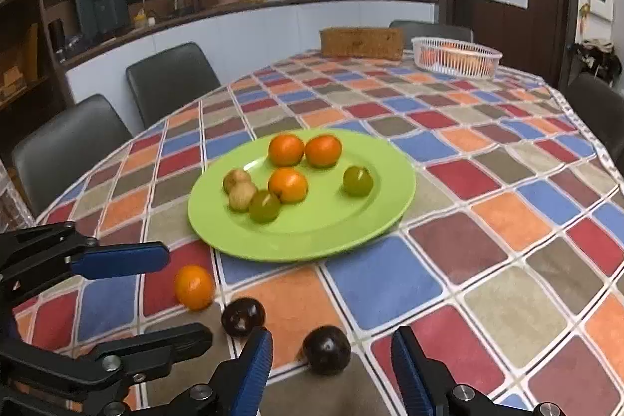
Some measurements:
Considering the location of the dark fruit located at (325, 346), what displacement along the camera's left/right, up/down and forward/back would the white basket located at (458, 59) need to reach it? Report lengths in millimetres. A rough figure will do.
left by 329 mm; down by 547 mm; back by 469 mm

Across the image, toward the orange located at (286, 182), which way does the white basket located at (458, 59) need to go? Left or right?
left

So in this shot, is the white basket located at (458, 59) right or left of the green plate located at (328, 223)?
right

